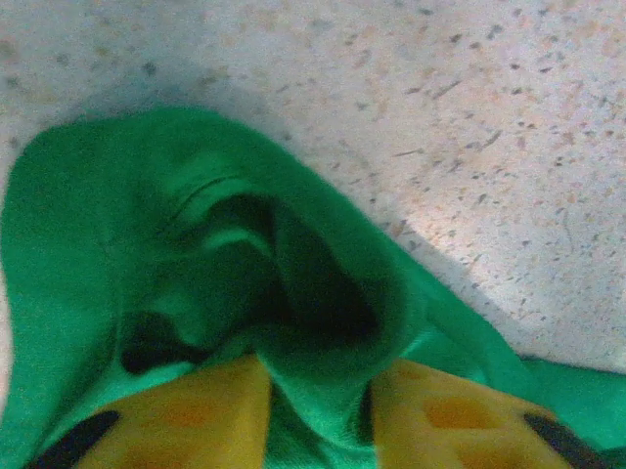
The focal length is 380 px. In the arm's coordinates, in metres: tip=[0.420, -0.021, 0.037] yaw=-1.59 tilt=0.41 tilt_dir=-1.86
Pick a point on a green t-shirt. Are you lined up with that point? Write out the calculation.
Green t-shirt: at (148, 225)
Where the gripper would land: (318, 373)
Offset right in the picture ≈ -0.030 m
Offset up in the picture ≈ 0.040 m
Picture right, in the arm's axes = (cos(yaw), sin(yaw)) = (cos(-1.59), sin(-1.59)) = (-0.019, -1.000)
Picture up, in the arm's axes = (-sin(yaw), cos(yaw)) = (1.000, -0.019)
Move = offset right · picture right + offset up · picture up = -0.030 · (-0.019, -1.000) + 0.040 · (1.000, -0.019) = (0.041, 0.029) m
Target = tip + move = (0.420, -0.021) + (0.041, 0.029) = (0.461, 0.008) m
Distance to move = √(0.041² + 0.029²) = 0.050 m
Lined up (within 0.02 m)? 0.050 ≥ 0.02, so no
